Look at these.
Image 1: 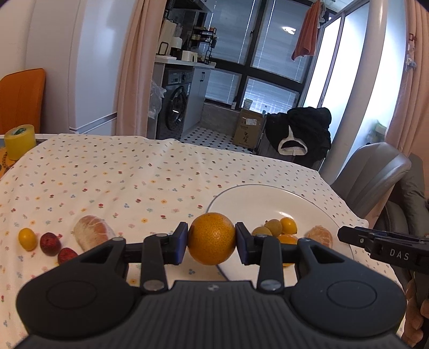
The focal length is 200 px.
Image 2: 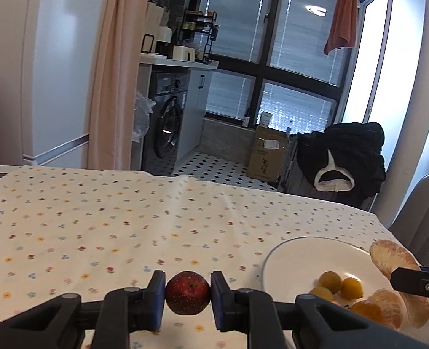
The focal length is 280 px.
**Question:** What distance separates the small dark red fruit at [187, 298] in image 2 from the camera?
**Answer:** 11.9 cm

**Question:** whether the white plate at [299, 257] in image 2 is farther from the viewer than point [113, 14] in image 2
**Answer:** no

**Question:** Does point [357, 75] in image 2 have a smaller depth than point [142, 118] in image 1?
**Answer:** no

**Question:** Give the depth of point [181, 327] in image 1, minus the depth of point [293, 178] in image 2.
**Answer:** -122.3 cm

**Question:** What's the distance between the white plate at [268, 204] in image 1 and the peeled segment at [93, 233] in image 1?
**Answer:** 24.1 cm

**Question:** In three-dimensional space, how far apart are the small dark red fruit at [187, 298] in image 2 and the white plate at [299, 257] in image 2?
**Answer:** 20.5 cm

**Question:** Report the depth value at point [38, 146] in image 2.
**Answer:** 79.0 cm

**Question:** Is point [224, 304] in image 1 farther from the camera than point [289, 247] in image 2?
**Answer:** no

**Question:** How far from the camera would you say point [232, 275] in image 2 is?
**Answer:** 28.4 cm

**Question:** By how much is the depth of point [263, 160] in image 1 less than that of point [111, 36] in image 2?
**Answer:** 48.8 cm

